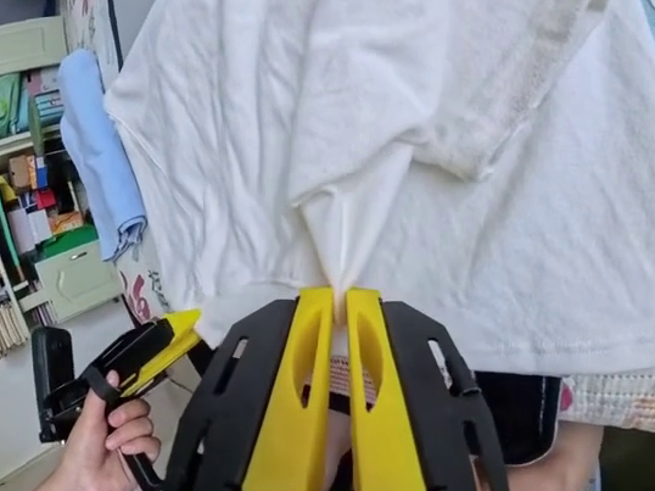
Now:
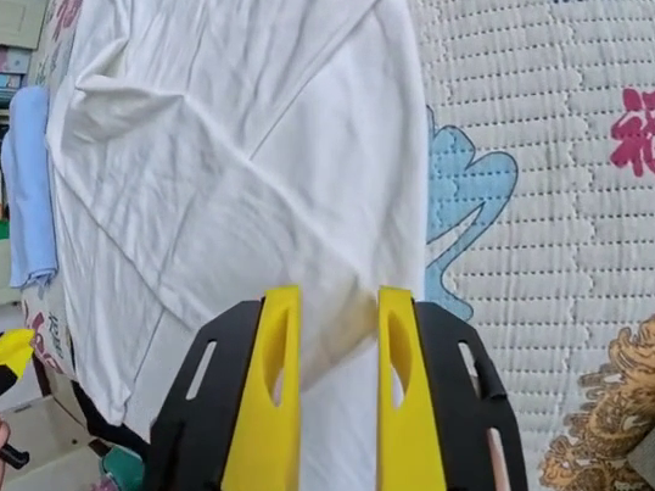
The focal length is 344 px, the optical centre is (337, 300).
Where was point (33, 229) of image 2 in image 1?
[112, 181]
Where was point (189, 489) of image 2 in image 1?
on the gripper
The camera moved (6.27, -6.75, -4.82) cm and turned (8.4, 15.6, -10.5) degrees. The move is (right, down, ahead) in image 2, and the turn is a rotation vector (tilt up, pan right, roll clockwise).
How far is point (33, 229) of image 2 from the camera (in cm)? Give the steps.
In image 1: (112, 181)
Lens distortion: too large to triangulate
Depth ≈ 38.1 cm
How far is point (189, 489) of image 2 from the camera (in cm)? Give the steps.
In image 1: it moves with the camera, so can't triangulate
Depth ≈ 5.9 cm
